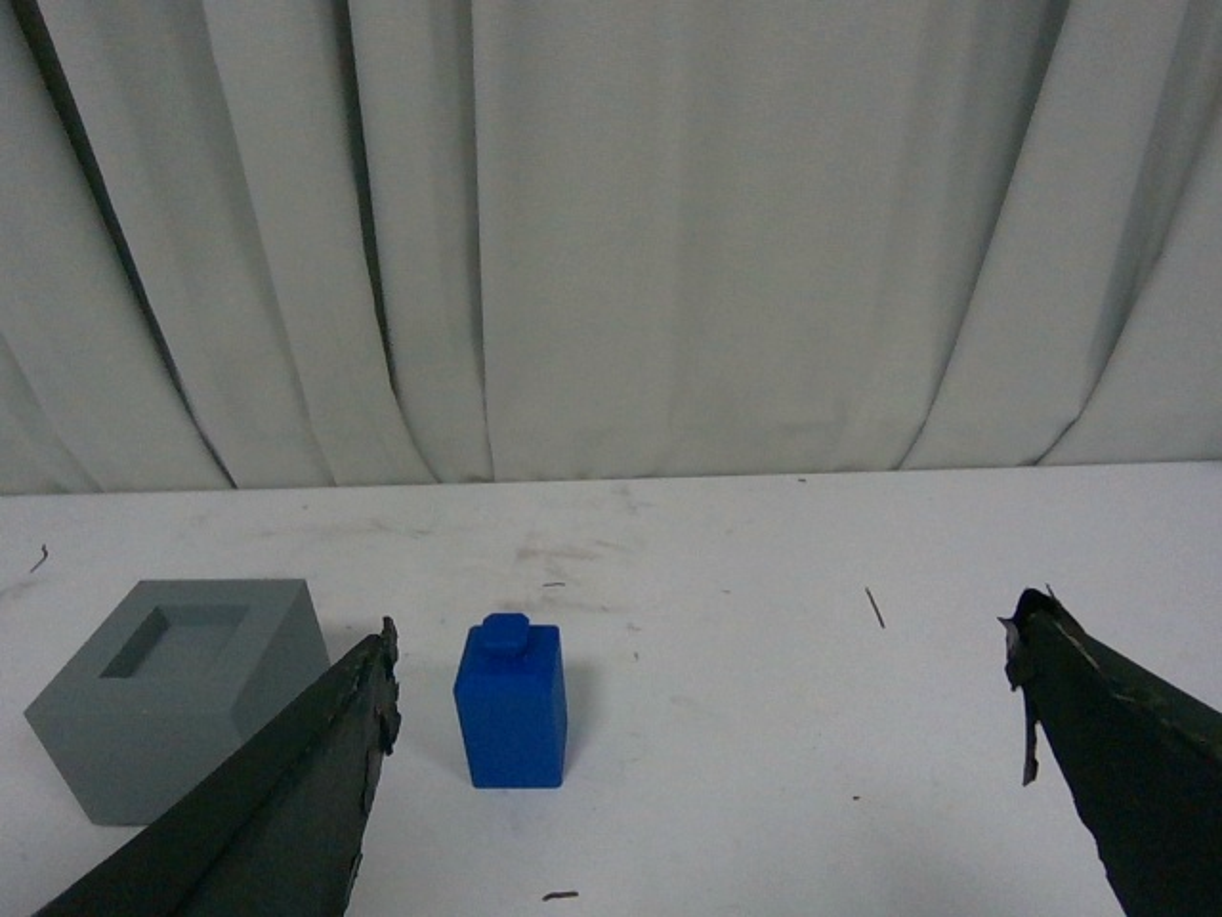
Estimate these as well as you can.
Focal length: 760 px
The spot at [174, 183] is 250 mm above the table.
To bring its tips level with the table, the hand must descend 259 mm.
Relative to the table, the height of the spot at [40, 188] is 250 mm.
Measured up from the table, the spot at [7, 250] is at 213 mm.
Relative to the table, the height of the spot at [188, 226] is 223 mm.
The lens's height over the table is 329 mm.
